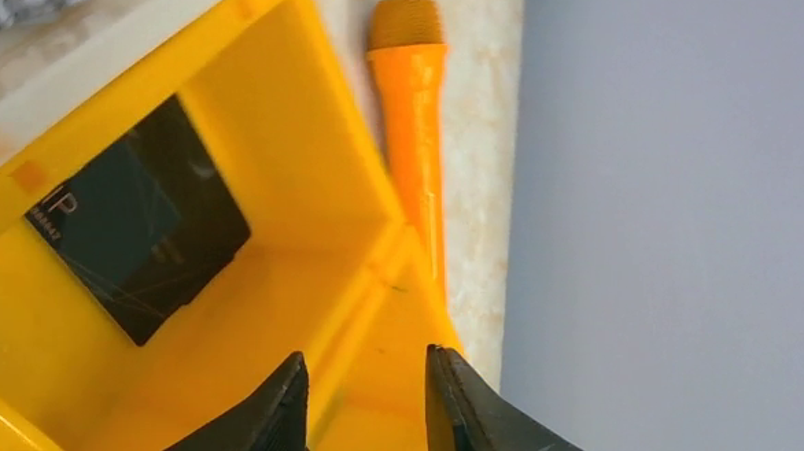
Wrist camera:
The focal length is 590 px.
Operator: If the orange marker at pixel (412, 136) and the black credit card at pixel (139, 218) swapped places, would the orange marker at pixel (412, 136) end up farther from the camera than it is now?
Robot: No.
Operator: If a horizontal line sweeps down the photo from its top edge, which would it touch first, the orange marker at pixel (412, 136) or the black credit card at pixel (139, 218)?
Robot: The orange marker.
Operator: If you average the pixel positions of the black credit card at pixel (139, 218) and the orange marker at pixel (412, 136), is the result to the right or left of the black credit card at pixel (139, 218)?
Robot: Right.
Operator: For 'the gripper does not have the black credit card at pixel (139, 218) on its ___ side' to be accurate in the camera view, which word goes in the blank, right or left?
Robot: Right.
